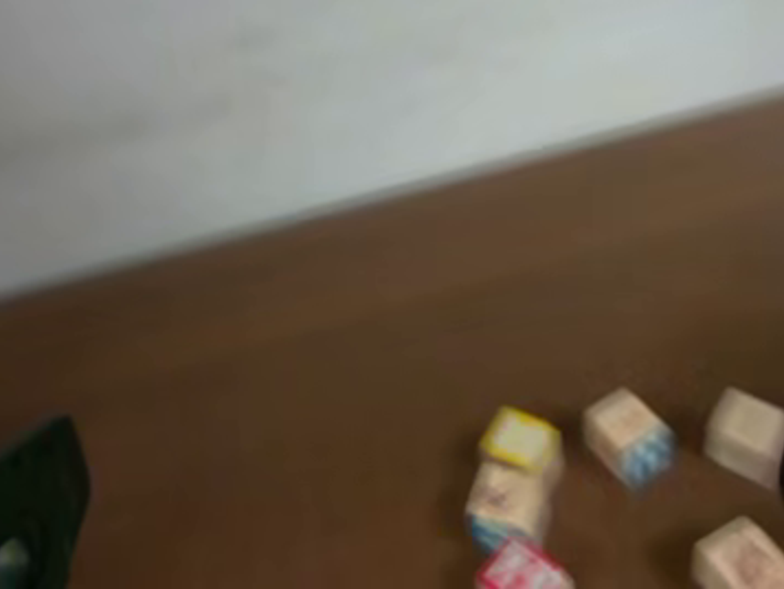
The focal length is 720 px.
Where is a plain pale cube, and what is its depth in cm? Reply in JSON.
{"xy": [747, 434], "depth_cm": 36.9}
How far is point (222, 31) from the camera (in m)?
0.558
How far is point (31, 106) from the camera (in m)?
0.558
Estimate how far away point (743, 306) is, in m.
0.481
